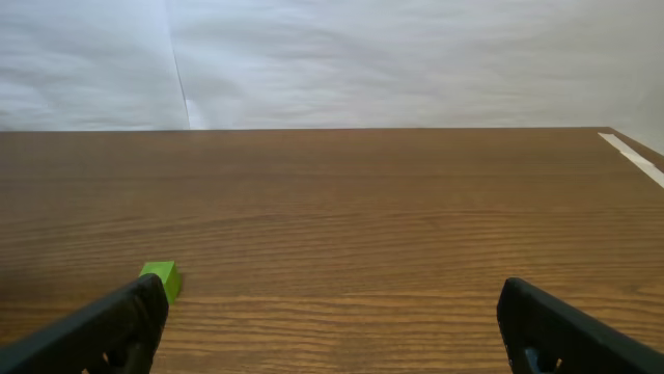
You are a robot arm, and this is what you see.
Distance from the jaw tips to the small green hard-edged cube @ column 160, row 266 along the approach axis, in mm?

roughly 161 mm

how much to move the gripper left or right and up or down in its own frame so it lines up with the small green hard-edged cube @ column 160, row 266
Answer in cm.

left by 15.7 cm and down by 13.2 cm

